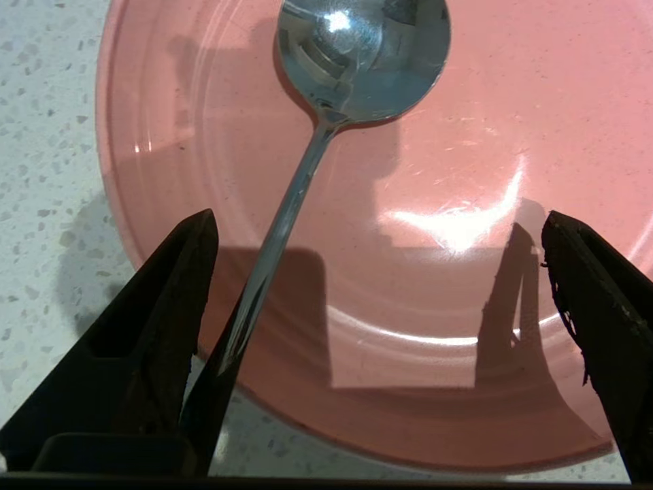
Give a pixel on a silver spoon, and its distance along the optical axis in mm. 364,60, 126 millimeters
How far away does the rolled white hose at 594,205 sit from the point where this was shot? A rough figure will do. rolled white hose not visible
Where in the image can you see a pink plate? 581,135
